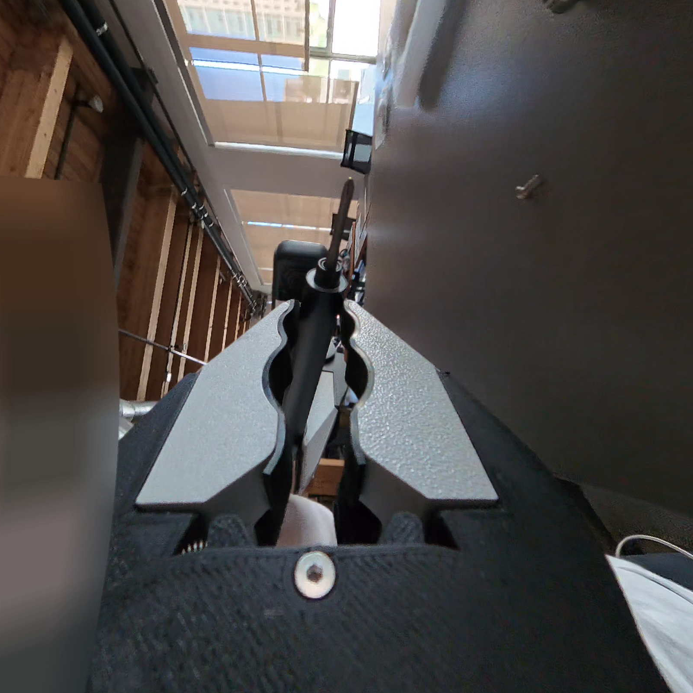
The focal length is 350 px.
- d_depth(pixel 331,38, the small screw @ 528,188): 3348mm
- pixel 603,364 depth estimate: 78mm
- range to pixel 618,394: 75mm
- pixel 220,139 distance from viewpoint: 4542mm
